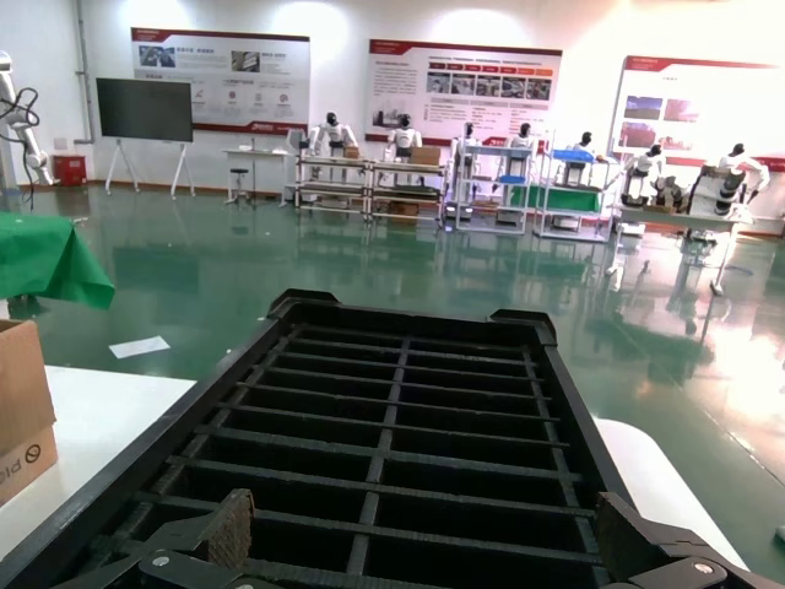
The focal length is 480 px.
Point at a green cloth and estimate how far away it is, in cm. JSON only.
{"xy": [47, 263], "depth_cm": 176.9}
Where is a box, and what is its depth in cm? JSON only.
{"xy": [28, 450], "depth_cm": 48.6}
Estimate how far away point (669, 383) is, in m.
2.592
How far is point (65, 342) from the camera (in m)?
2.492
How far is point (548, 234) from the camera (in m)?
6.777
